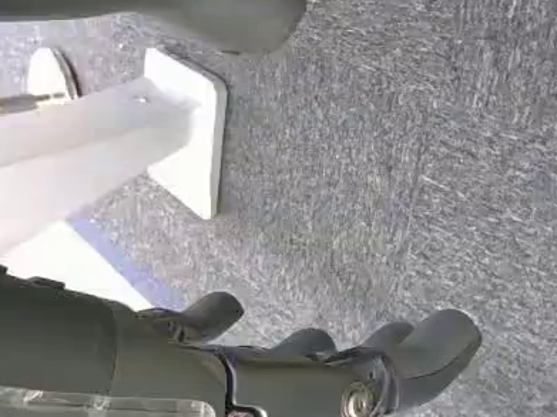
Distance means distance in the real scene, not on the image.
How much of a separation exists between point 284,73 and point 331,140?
5.87 inches

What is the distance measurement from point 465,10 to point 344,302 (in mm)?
548

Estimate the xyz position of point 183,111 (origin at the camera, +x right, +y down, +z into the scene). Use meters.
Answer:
(-0.190, -0.196, 1.240)

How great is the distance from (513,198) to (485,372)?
0.279 m

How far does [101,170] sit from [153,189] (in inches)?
13.49

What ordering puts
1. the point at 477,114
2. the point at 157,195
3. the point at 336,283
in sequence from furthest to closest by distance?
the point at 157,195
the point at 336,283
the point at 477,114

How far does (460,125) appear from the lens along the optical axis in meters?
0.831

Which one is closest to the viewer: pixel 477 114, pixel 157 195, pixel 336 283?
pixel 477 114

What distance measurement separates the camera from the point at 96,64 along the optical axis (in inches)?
63.32

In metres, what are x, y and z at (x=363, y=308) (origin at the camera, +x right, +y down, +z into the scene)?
(0.148, 0.171, 1.069)

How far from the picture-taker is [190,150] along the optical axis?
1288 millimetres

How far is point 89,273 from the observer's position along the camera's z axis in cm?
183.6

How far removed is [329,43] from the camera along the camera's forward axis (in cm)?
96.7

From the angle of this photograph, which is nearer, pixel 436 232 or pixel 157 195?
pixel 436 232

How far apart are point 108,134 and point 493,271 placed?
0.710m

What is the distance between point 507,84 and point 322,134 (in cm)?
34.6

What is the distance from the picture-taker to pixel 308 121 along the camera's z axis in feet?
3.443

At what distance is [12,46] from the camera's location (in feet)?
6.607

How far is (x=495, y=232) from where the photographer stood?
2.753 ft

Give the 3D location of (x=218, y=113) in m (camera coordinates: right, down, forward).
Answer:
(-0.116, -0.189, 1.212)

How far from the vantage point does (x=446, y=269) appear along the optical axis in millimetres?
917

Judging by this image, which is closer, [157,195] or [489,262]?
[489,262]

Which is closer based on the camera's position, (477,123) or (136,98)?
(477,123)
